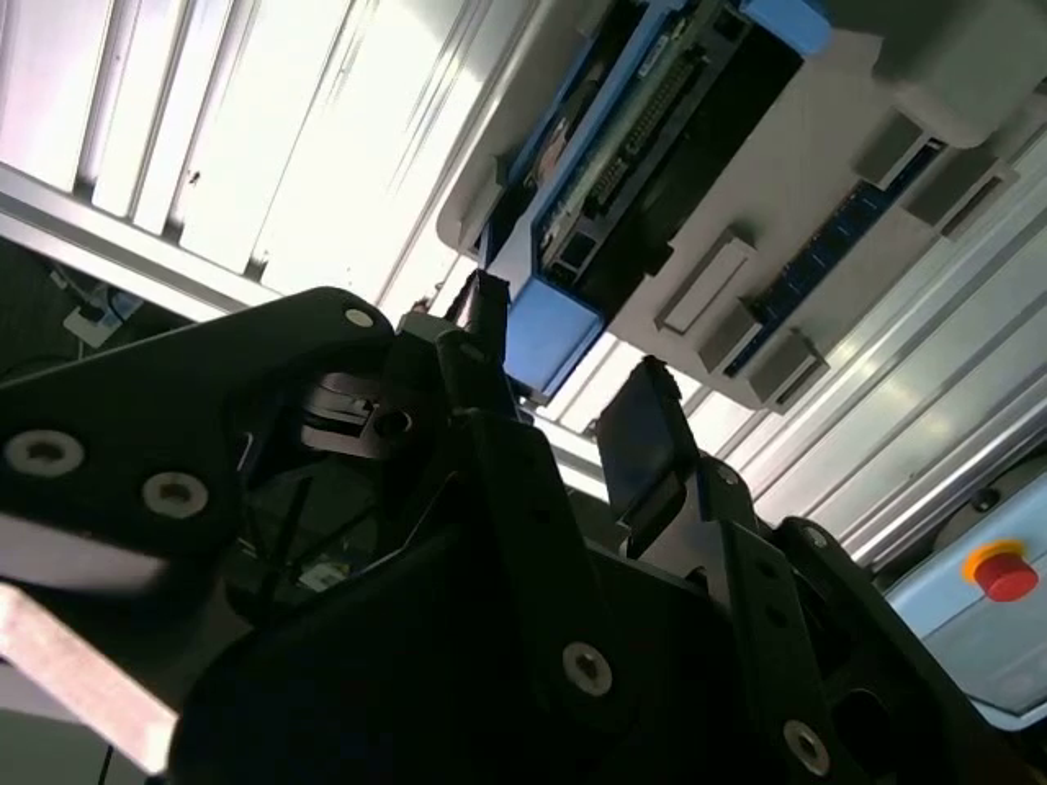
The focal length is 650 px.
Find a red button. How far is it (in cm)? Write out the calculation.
Position in the image: (1005, 576)
Edge pixels: (990, 558), (1022, 597)
Span in pixels = √((1022 - 990)² + (597 - 558)²) = 50 px
True span ≈ 2.8 cm
Depth = focal length · true span / span in pixels = 650 · 2.8 / 50 = 36.4 cm
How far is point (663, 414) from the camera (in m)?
0.14
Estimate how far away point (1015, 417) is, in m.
0.38
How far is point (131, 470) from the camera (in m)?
0.07
